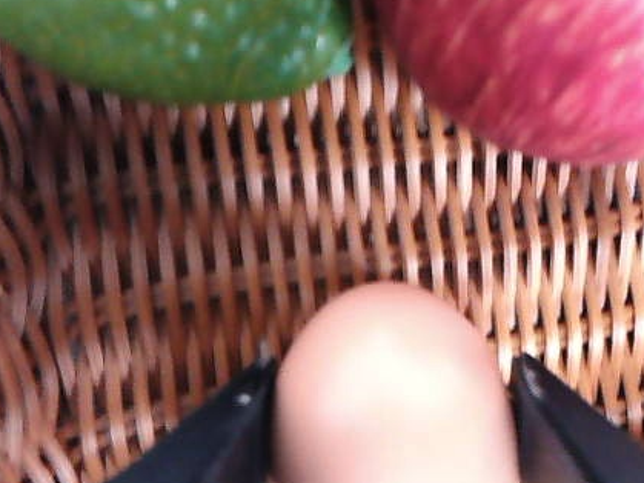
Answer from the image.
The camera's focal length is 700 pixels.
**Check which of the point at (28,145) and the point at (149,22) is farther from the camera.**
point at (28,145)

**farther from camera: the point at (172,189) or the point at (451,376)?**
point at (172,189)

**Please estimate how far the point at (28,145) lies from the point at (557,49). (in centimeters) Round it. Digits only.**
10

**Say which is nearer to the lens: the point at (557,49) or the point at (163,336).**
point at (557,49)

